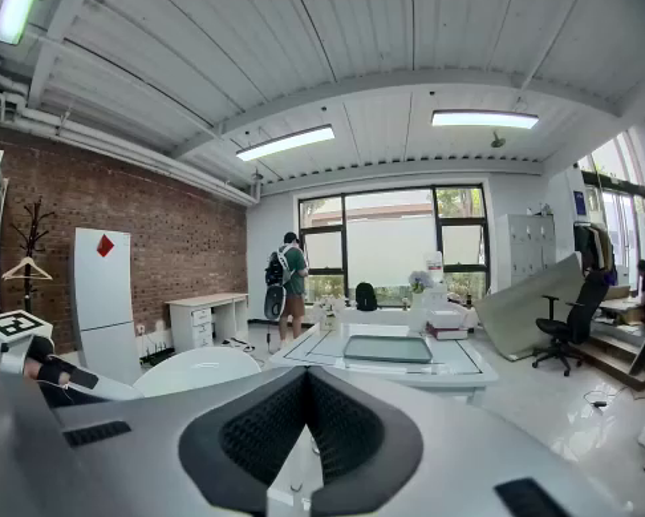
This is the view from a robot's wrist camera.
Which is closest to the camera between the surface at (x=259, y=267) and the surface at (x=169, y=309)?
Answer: The surface at (x=169, y=309) is in front.
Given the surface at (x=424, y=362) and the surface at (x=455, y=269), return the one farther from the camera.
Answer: It would be the surface at (x=455, y=269).
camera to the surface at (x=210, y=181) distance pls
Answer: The camera is 9.4 ft from the surface at (x=210, y=181).
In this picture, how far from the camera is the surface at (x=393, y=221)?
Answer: Somewhere near 12.2 ft.
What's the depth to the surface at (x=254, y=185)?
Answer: 13.2 ft.
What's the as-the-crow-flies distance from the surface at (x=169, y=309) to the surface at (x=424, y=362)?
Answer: Roughly 10.4 ft.
